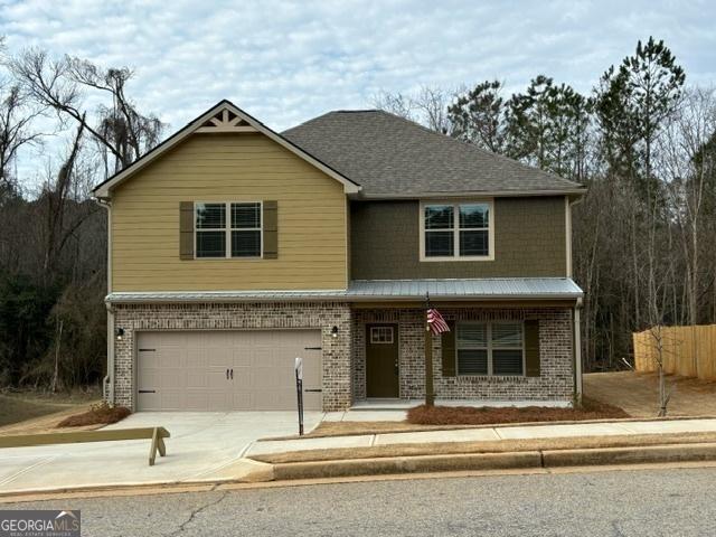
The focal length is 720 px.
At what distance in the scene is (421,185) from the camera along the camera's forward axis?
18281 mm

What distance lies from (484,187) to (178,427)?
30.0ft

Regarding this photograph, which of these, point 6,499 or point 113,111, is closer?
point 6,499

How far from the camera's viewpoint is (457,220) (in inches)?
715

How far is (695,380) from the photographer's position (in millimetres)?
24109

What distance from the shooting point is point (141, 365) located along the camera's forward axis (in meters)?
17.5

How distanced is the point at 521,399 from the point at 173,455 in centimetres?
912

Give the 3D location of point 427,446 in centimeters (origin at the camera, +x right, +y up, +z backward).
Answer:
(91, -233, -947)

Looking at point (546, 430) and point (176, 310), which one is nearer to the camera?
point (546, 430)

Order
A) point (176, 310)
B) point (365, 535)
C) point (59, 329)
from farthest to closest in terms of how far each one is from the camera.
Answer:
point (59, 329), point (176, 310), point (365, 535)

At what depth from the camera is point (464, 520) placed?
661 cm

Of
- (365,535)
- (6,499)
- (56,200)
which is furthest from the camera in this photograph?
(56,200)

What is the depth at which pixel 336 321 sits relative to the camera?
55.6 feet

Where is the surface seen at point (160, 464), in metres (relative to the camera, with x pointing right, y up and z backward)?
(-2.78, -2.76, -10.19)

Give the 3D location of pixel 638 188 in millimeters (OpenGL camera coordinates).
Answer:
(13712, 3914, -35438)

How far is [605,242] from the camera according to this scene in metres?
36.6

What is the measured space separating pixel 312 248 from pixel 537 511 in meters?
11.0

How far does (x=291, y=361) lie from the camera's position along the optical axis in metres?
17.2

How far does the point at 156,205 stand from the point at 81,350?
16.7 meters

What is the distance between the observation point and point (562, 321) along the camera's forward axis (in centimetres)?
1733

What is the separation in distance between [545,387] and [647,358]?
1419cm

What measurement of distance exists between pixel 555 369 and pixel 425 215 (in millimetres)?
4895

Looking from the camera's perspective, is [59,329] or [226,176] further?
[59,329]
